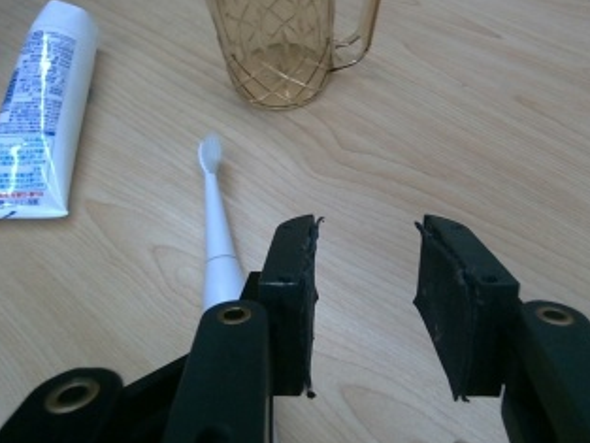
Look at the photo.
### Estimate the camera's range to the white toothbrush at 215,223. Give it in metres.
0.233 m, roughly.

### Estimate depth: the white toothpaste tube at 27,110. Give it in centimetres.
Roughly 25.5 cm from the viewpoint.

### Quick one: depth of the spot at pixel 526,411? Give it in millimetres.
It's roughly 63 mm from the lens.

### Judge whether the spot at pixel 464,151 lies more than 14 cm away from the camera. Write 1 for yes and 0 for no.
1

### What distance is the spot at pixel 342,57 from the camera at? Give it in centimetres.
Estimated at 28.8 cm.

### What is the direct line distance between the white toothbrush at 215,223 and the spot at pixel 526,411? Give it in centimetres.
Somewhere around 19.1 cm.

